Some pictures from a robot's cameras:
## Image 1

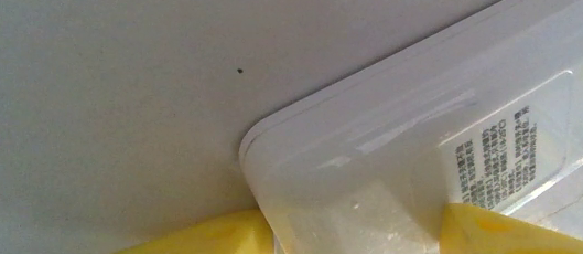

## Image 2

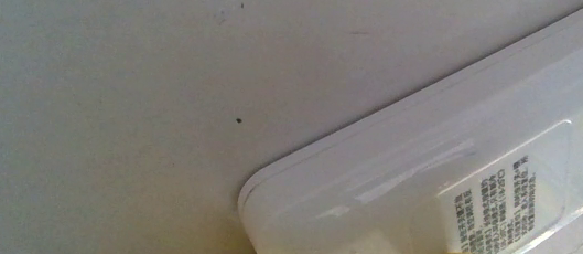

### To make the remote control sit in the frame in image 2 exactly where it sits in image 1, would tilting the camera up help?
no

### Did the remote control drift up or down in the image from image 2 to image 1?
up

